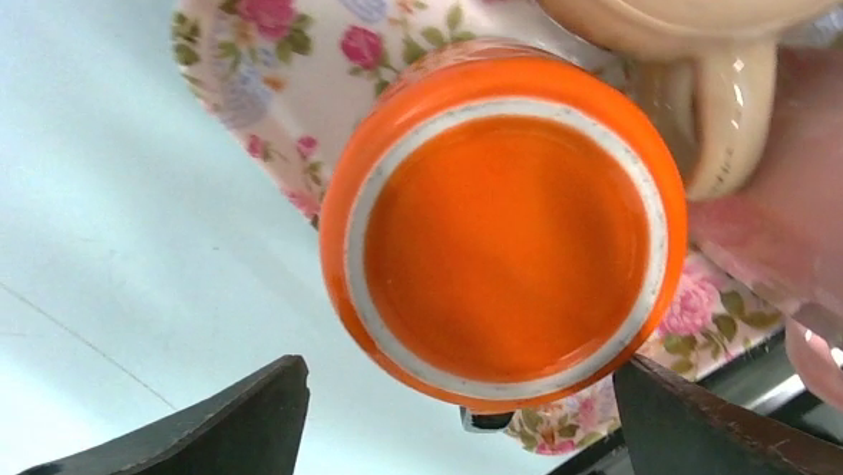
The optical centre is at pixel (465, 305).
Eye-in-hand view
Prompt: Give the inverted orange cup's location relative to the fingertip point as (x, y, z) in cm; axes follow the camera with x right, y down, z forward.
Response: 0.9, -3.2, -3.5

